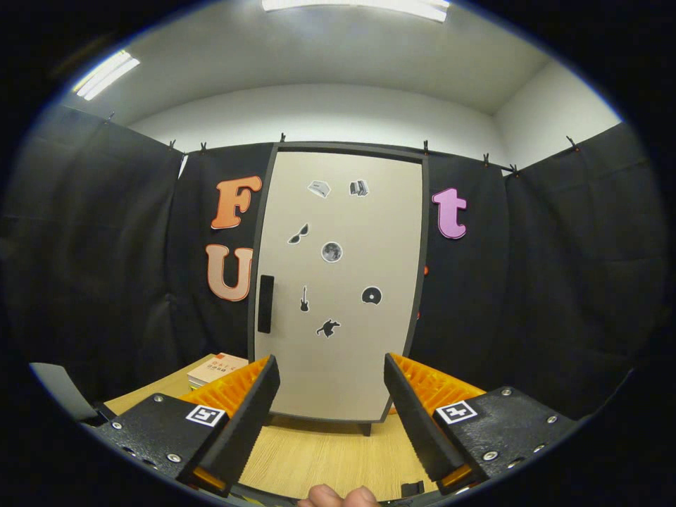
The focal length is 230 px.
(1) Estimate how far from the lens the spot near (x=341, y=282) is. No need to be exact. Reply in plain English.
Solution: About 38cm.
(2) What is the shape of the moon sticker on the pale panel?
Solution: The moon sticker is round.
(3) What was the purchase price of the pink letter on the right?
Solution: The price of the pink letter cannot be determined from the photo.
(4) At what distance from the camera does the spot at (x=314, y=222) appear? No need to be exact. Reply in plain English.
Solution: 39cm.
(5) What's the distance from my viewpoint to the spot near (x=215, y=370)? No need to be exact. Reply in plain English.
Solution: Somewhere near 63cm.
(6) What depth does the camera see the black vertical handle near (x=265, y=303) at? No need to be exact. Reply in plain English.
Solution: Roughly 38cm from the viewpoint.
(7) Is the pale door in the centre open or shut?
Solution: It is shut.
